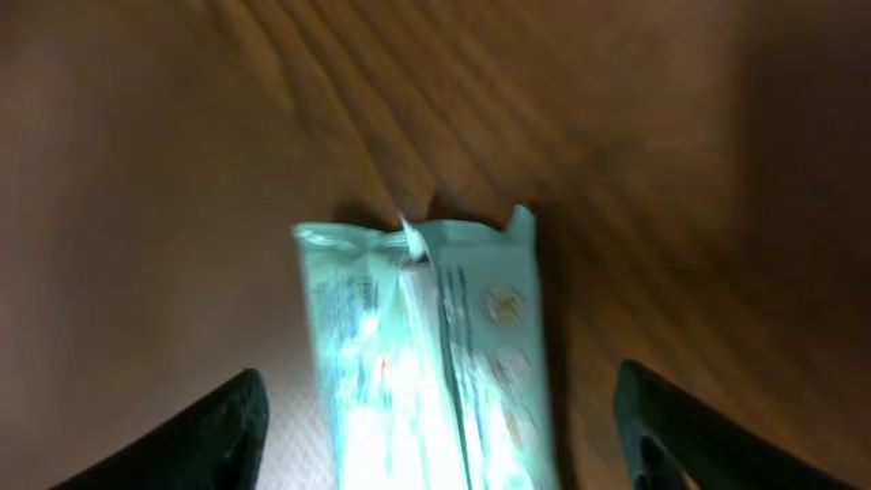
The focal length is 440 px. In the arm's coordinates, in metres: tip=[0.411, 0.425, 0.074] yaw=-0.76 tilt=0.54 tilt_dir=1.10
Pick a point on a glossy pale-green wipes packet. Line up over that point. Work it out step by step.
Glossy pale-green wipes packet: at (425, 305)
Spot straight below the gripper: (457, 363)
Offset right in the image ~ -0.011 m
Offset up in the image ~ 0.019 m
Image right, in the arm's axes = (cos(yaw), sin(yaw)) = (cos(-0.76), sin(-0.76)) = (0.725, -0.689)
Image up, in the arm's axes = (-sin(yaw), cos(yaw)) = (0.689, 0.725)
Move = offset right * image right + offset up * image up = -0.011 * (0.725, -0.689) + 0.019 * (0.689, 0.725) = (0.005, 0.021) m
Goal = tip + move = (0.411, 0.425) + (0.005, 0.021) = (0.416, 0.446) m
Distance to move = sqrt(0.005**2 + 0.021**2) = 0.022 m
Lined up before the move (within 0.02 m)? 0.022 >= 0.02, so no
